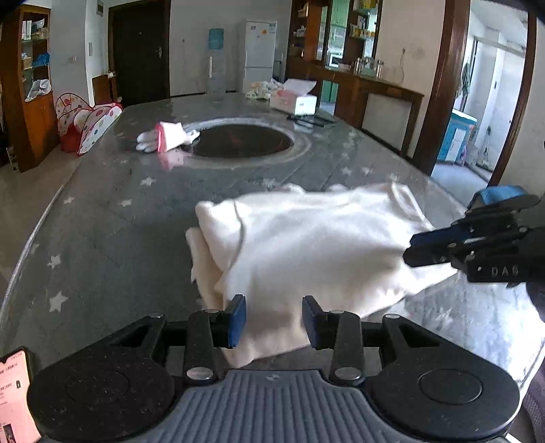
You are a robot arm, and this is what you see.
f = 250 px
**Question:** Given pixel <456, 124> and pixel <240, 406>, return the one farther from the camera.
A) pixel <240, 406> B) pixel <456, 124>
**Answer:** B) pixel <456, 124>

**Question:** Need the farther of pixel <419, 162> and pixel <126, 265> from the camera.
A) pixel <126, 265> B) pixel <419, 162>
**Answer:** B) pixel <419, 162>

**Question:** Are the camera and pixel <434, 309> separated by more than 0.5 metres?
A) Yes B) No
**Answer:** B) No

